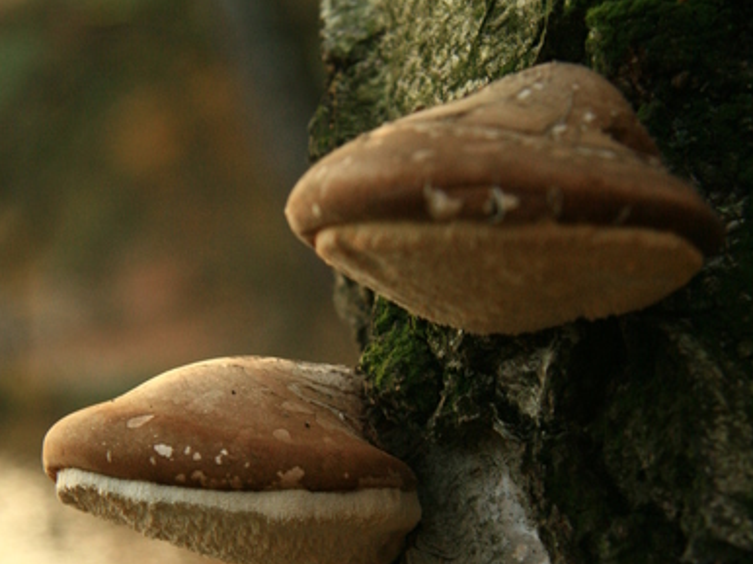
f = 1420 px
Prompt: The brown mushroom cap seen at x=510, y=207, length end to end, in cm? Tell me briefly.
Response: The real-world length of the brown mushroom cap seen at x=510, y=207 comes to approximately 13.5cm.

